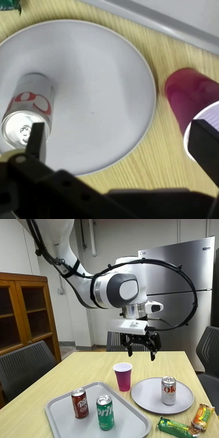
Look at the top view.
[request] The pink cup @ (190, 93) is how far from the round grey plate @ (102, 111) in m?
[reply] 0.132
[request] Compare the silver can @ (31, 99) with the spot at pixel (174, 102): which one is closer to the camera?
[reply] silver can @ (31, 99)
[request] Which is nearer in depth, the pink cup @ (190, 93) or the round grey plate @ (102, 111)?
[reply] pink cup
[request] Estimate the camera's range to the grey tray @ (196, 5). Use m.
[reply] 0.354
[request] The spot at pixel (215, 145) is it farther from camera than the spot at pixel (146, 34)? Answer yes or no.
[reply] no
